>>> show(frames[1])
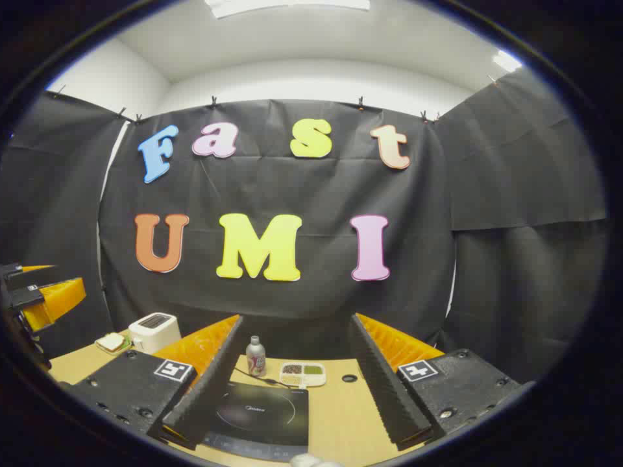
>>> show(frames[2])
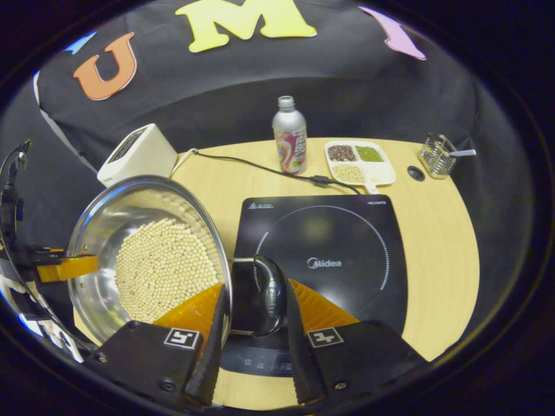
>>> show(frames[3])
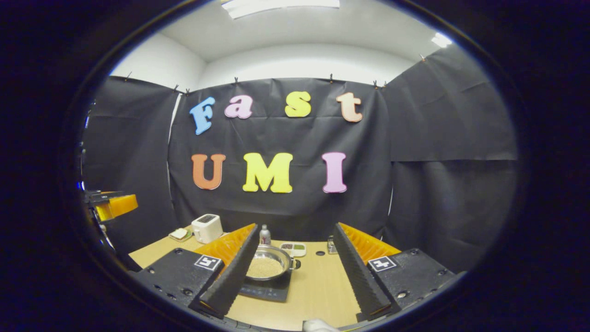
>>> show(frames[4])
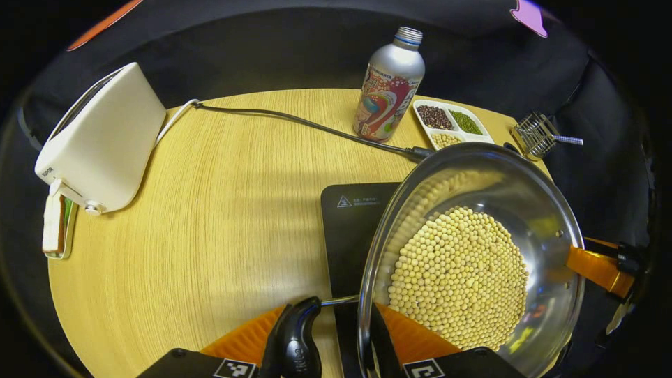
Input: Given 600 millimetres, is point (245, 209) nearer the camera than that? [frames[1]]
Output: no
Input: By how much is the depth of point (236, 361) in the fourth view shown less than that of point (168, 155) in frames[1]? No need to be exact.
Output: 811 millimetres
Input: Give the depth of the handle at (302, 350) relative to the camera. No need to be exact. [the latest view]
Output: around 88 millimetres
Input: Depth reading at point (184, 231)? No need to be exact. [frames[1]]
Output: around 816 millimetres
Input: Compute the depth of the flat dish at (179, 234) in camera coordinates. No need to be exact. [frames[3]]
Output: around 683 millimetres
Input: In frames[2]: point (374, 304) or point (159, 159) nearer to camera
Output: point (374, 304)
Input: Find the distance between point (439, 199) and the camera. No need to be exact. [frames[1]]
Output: around 867 millimetres
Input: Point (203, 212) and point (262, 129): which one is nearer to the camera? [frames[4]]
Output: point (203, 212)
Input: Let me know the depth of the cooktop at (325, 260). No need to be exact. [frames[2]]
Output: around 250 millimetres
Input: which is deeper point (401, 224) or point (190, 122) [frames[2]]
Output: point (190, 122)
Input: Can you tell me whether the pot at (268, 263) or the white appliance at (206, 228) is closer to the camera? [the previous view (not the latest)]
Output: the pot
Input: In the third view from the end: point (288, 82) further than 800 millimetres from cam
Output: no
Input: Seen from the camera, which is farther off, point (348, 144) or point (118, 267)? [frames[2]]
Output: point (348, 144)
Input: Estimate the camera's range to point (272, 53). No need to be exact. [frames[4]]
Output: around 346 millimetres
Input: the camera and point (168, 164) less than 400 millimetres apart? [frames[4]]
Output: yes
